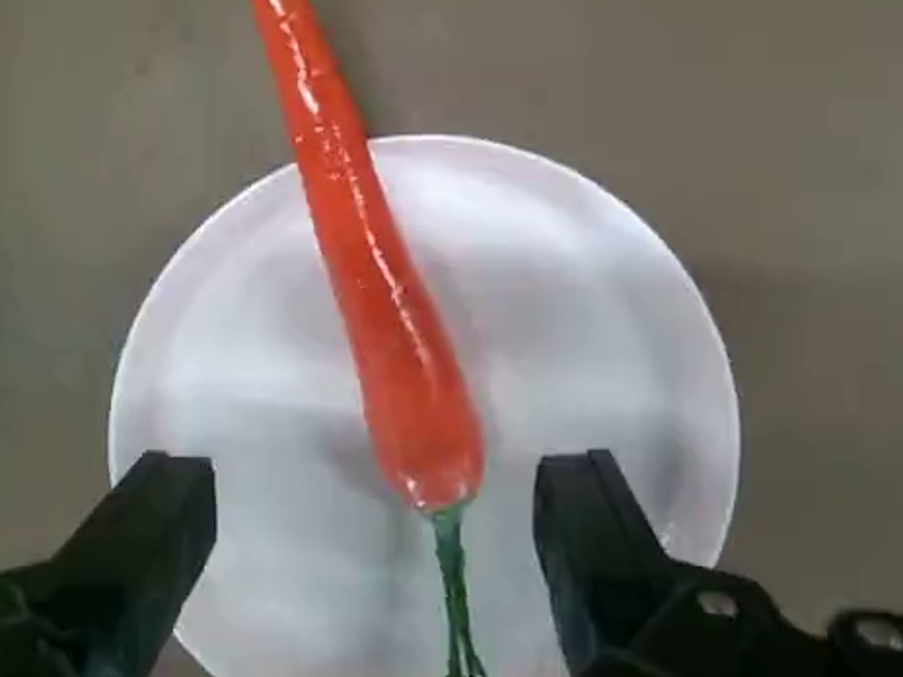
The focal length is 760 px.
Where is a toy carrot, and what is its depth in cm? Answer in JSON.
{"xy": [419, 413], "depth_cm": 20.7}
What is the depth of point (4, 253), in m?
0.235
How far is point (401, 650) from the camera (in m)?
0.233
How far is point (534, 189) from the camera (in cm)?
22.1
